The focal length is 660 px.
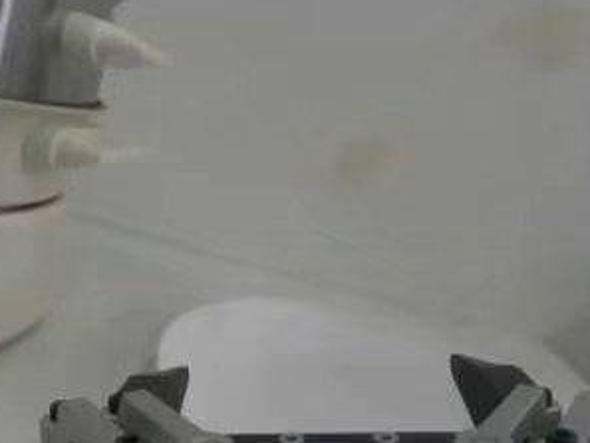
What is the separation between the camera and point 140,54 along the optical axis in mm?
354

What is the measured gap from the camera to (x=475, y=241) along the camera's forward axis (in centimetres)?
71.2

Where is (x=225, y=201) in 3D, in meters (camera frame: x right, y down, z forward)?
(-0.074, -0.021, 0.694)

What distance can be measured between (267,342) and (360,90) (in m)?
0.317

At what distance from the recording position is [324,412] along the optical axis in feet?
1.350

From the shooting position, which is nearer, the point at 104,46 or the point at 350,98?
the point at 104,46

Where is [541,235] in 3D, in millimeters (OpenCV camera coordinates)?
(269, 15, 713)

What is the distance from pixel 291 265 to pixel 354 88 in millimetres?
198

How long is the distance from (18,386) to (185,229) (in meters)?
0.353

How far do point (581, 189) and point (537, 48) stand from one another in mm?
158

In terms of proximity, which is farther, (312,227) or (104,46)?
(312,227)

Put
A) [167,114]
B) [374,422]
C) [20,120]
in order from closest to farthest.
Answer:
[20,120]
[374,422]
[167,114]

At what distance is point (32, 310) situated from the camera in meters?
0.399

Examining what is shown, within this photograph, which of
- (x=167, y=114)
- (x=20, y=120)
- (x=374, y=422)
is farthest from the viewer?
(x=167, y=114)

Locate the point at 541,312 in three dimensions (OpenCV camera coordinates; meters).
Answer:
(0.274, 0.101, 0.728)

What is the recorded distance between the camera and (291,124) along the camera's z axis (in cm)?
68.5

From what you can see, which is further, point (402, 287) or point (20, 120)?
point (402, 287)

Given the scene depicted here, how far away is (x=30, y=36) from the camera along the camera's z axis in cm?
32.5

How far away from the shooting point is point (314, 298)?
2.175 ft

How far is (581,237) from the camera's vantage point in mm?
716

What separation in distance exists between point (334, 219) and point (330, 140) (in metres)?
0.084

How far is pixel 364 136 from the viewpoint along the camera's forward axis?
689 mm

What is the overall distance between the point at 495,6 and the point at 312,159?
245mm
